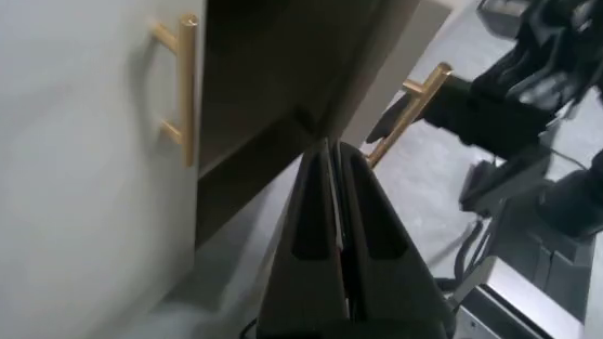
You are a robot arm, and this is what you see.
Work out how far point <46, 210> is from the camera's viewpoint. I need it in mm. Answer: 251
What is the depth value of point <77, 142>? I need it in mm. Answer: 232
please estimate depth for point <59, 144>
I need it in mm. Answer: 220
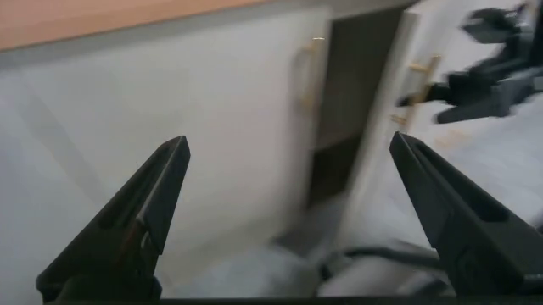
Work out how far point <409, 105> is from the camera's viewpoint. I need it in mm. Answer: 441
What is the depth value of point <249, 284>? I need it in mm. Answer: 863
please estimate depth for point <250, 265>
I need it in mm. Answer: 894
